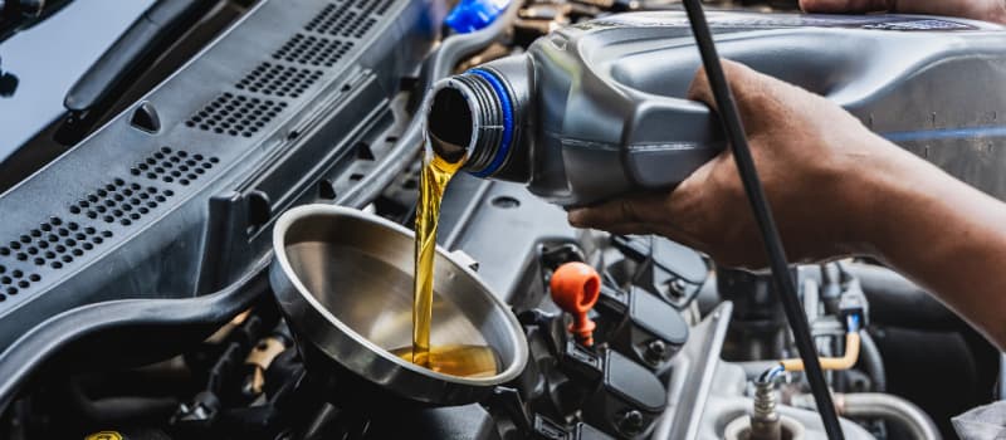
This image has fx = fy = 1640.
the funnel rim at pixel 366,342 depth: 70.5 centimetres.
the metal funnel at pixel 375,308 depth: 80.9 centimetres.
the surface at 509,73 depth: 73.3 centimetres.
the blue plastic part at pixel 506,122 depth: 72.3 centimetres.
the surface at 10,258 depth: 75.5 centimetres.
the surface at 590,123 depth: 70.5 centimetres.
